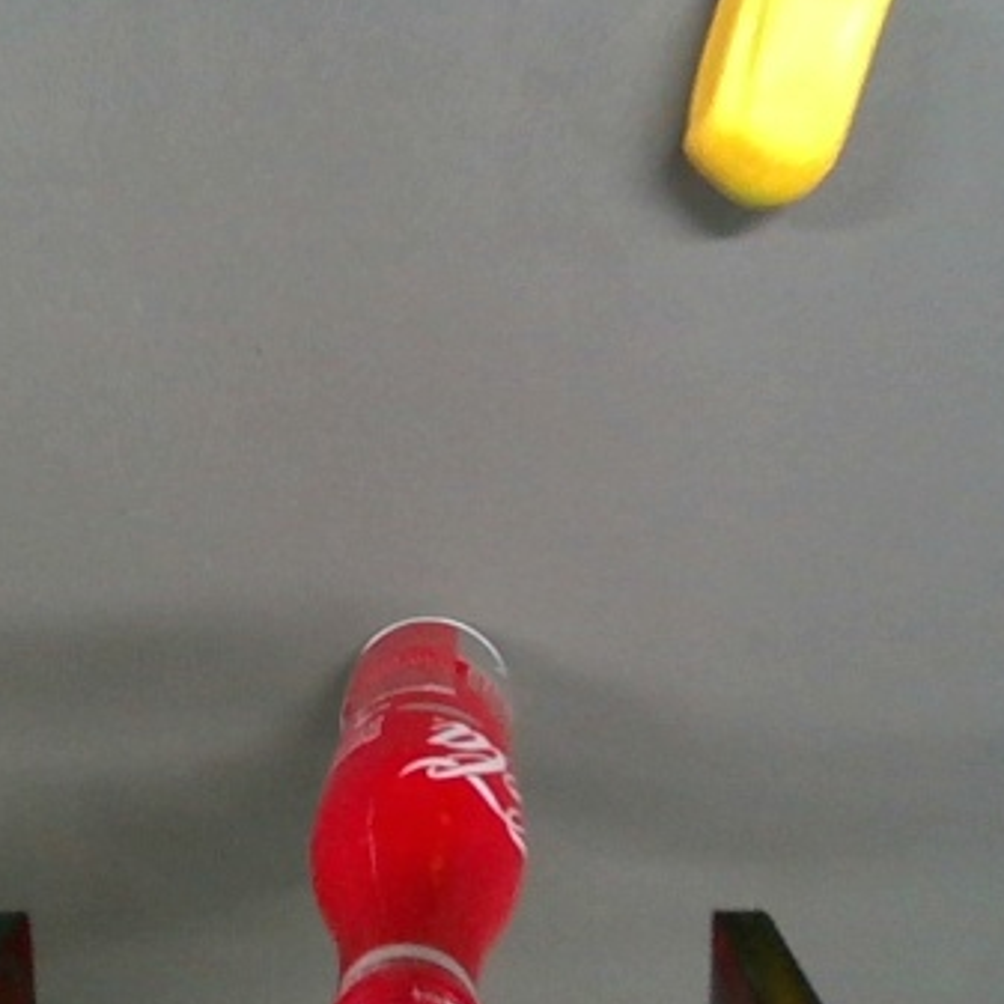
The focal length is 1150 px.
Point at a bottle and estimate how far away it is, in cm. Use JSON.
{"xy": [421, 853], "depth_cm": 22.7}
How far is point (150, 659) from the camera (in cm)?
37.7
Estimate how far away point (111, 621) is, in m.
0.374
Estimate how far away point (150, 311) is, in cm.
35.0
